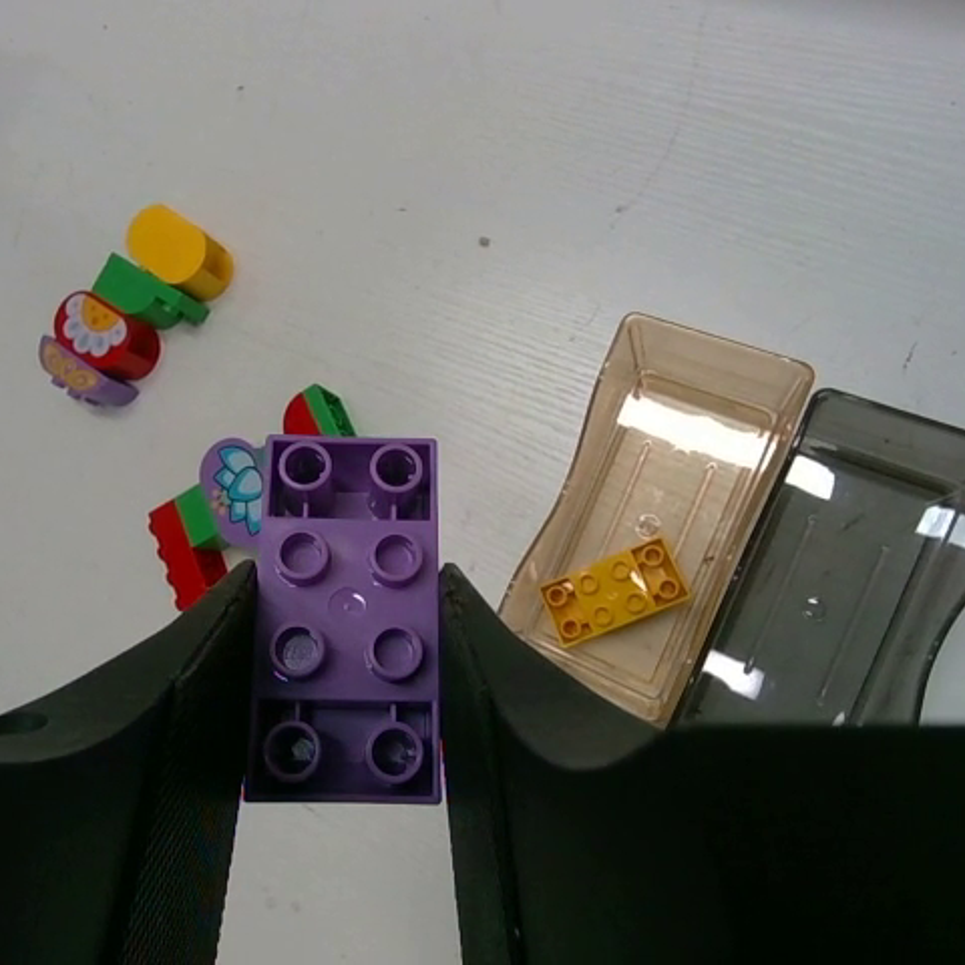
Input: which way would the dark grey container at <885, 584> have to go, left or right, to be in the middle of the frame horizontally?
Output: left
Input: Left or right: which way does the dark grey container at <885, 584> travel to reach the yellow brick at <616, 588> in this shot?
Output: left
Input: Give the horizontal direction the amber container at <682, 463> has to move in to be centred in the image.
Output: left
Input: If the purple brick at <342, 594> were pushed to the yellow brick at <616, 588>, would it move closer to the viewer or farther from the viewer?
Output: farther
